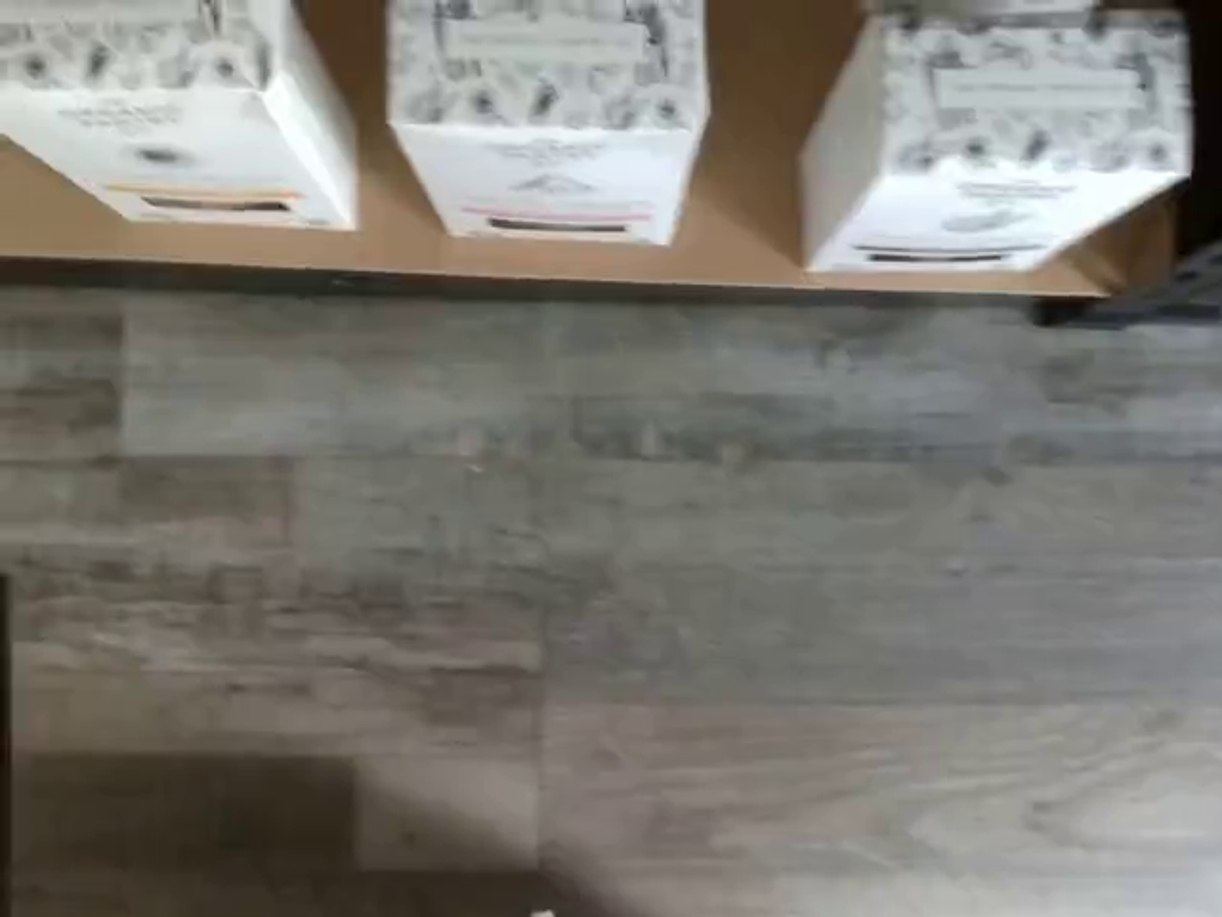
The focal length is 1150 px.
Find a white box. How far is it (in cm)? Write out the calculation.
Location: (548, 119)
Endpoints: (392, 122), (705, 122)
Apparent size = 705 - 392 = 313 px
True size: about 12.0 cm
Distance from the camera = focal length * true size / apparent size = 1150 * 12.0 / 313 = 44.1 cm
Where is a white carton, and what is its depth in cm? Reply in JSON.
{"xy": [184, 109], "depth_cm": 45.4}
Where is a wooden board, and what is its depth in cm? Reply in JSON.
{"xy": [778, 52], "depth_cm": 63.3}
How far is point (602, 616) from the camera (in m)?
0.682
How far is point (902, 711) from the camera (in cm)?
68.4
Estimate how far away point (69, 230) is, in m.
0.615
